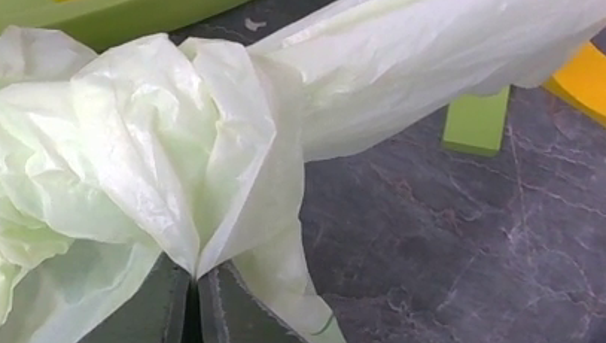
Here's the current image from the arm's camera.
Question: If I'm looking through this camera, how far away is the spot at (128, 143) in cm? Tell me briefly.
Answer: The spot at (128, 143) has a depth from the camera of 12.5 cm.

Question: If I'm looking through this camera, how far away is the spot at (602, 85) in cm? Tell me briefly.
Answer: The spot at (602, 85) has a depth from the camera of 30.9 cm.

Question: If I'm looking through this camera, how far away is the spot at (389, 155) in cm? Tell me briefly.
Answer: The spot at (389, 155) has a depth from the camera of 31.3 cm.

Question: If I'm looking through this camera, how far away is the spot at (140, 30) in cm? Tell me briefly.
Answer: The spot at (140, 30) has a depth from the camera of 29.9 cm.

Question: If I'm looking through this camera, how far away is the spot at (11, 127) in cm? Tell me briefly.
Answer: The spot at (11, 127) has a depth from the camera of 13.3 cm.

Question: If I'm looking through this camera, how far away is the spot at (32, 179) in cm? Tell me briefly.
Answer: The spot at (32, 179) has a depth from the camera of 13.1 cm.

